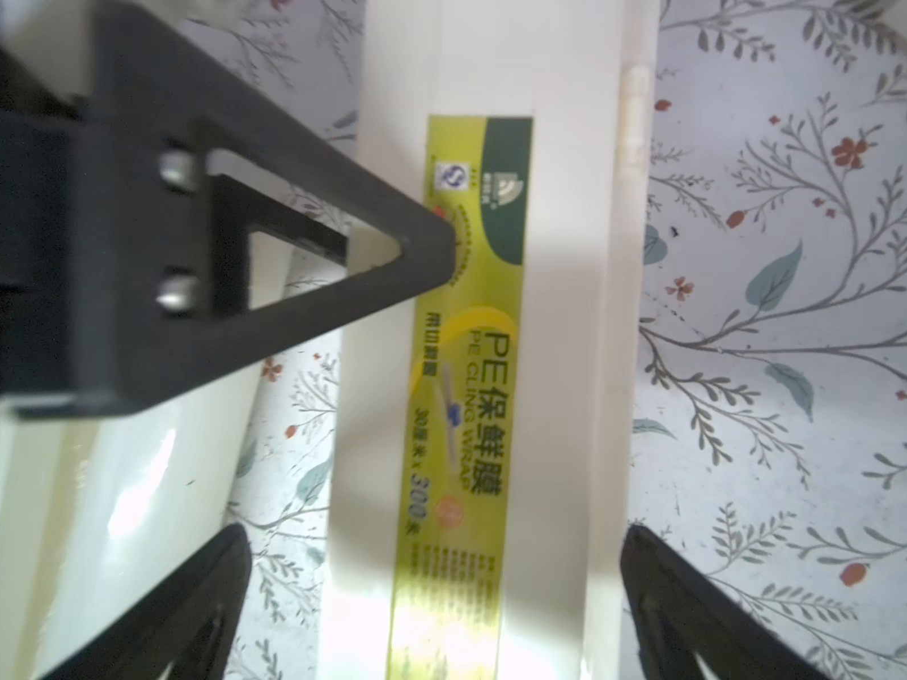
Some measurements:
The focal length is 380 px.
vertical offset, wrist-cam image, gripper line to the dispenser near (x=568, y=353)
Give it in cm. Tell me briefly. Just 3.7 centimetres up.
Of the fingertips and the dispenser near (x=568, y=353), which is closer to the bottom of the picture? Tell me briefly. The fingertips are closer to the bottom edge than the dispenser near (x=568, y=353).
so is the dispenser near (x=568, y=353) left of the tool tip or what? Nope.
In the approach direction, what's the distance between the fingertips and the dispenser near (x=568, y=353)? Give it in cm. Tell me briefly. 2.8 centimetres ahead.
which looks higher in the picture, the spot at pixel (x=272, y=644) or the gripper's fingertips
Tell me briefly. In the picture, the gripper's fingertips appear higher than the spot at pixel (x=272, y=644).
